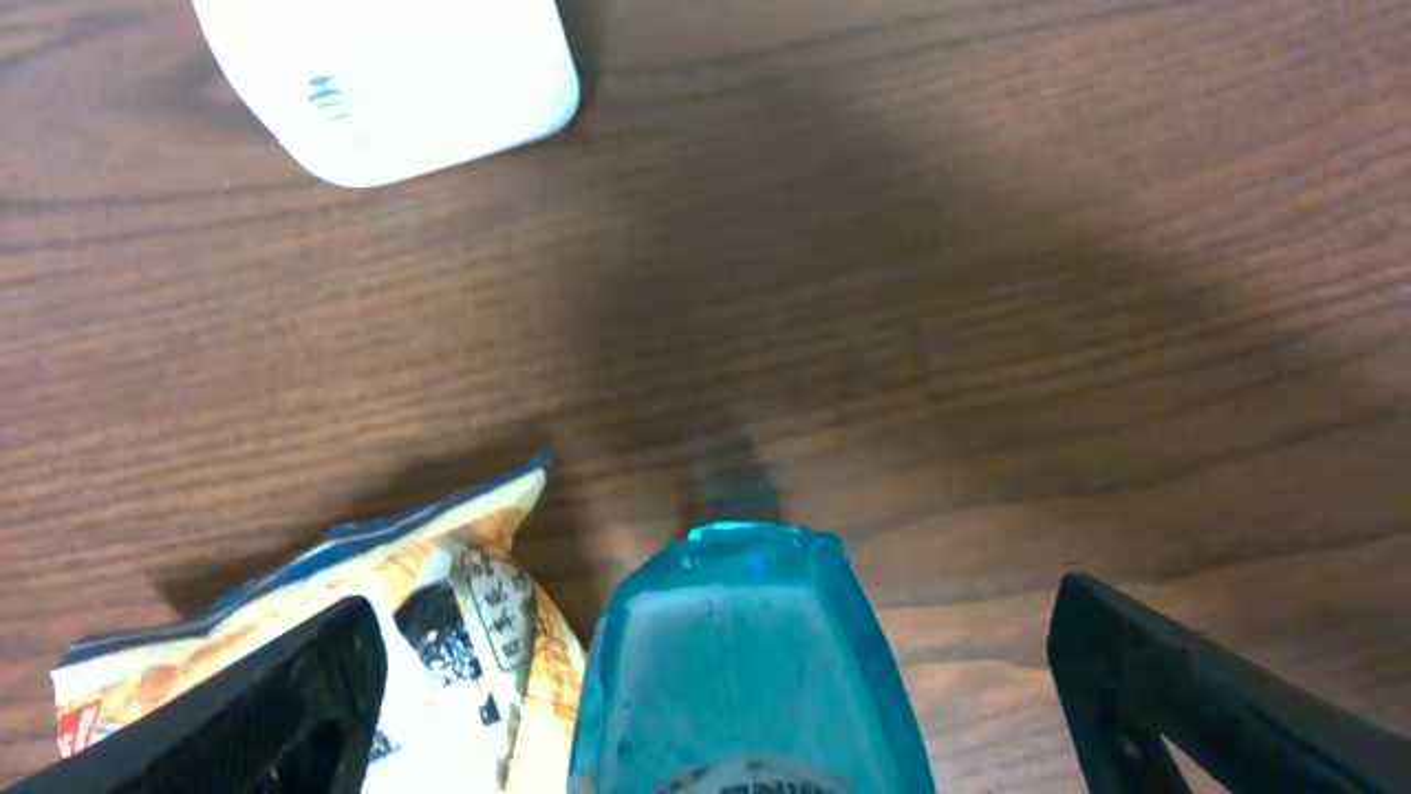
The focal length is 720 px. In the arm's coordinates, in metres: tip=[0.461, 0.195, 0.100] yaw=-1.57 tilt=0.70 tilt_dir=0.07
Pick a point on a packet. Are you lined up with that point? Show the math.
Packet: at (472, 735)
Going straight down, the gripper lands at: (722, 624)
Gap right in the picture ≈ -0.048 m
Gap up in the picture ≈ -0.019 m
Picture right, in the arm's axes = (cos(yaw), sin(yaw)) = (cos(-1.57), sin(-1.57)) = (0.001, -1.000)
Picture up, in the arm's axes = (-sin(yaw), cos(yaw)) = (1.000, 0.001)
Move = gap right × picture right + gap up × picture up = -0.048 × (0.001, -1.000) + (-0.019) × (1.000, 0.001) = (-0.019, 0.048) m
Goal = tip + move = (0.461, 0.195) + (-0.019, 0.048) = (0.442, 0.243) m
Distance to move = √((-0.019)² + 0.048²) = 0.052 m
Lined up (within 0.02 m)? 0.052 ≥ 0.02, so no
